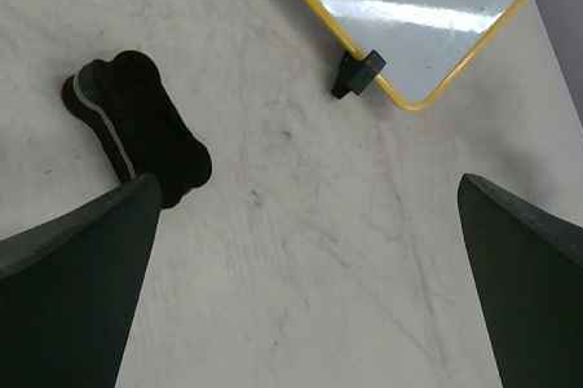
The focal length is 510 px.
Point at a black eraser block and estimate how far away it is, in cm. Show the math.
Position in the image: (142, 127)
Endpoints: (92, 61), (188, 193)
Size in the image = sqrt((188 - 92)^2 + (193 - 61)^2) = 163 px
True size ≈ 6.9 cm
Depth = focal length * true size / size in the image = 510 * 6.9 / 163 = 21.6 cm
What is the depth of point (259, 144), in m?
0.292
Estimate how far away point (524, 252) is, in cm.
10.6
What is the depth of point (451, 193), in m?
0.425
